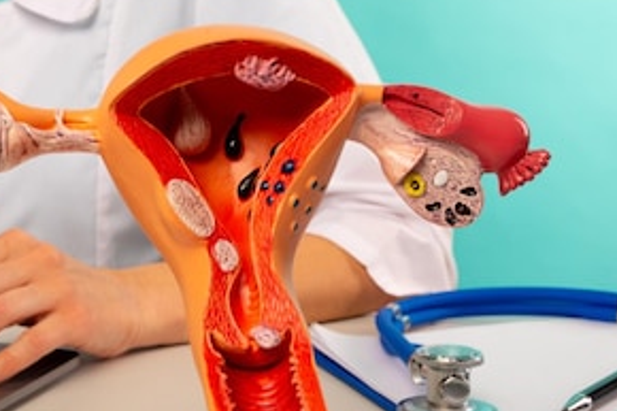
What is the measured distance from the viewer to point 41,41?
3.53 ft

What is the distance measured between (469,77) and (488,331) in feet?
5.64

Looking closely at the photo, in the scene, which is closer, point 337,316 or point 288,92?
point 288,92

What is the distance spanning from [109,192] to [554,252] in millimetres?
1596

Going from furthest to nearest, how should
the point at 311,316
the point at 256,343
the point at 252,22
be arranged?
the point at 252,22, the point at 311,316, the point at 256,343

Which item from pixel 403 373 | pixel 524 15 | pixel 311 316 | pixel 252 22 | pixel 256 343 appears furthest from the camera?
pixel 524 15

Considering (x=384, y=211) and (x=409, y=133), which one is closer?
(x=409, y=133)

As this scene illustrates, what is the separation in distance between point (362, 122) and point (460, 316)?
1.38ft

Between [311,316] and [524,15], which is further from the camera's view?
[524,15]

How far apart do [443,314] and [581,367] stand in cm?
14

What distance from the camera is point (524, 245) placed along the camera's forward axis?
2.53 m

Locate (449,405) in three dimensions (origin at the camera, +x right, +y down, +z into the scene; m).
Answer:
(0.07, 0.10, 0.60)

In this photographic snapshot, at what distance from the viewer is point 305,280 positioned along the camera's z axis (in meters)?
0.82

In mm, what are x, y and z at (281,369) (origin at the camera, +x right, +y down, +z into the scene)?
(-8, 51, 378)

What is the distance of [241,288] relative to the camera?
1.32 feet

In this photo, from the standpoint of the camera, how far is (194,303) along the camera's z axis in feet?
1.31

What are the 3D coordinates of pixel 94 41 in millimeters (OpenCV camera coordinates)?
(-189, -145, 1086)

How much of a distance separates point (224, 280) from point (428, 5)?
2.10 m

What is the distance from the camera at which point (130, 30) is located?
110cm

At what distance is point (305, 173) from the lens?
0.42m

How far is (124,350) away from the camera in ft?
2.48

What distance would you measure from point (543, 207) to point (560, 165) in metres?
0.09

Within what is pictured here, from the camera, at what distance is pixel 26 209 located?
1.10 meters
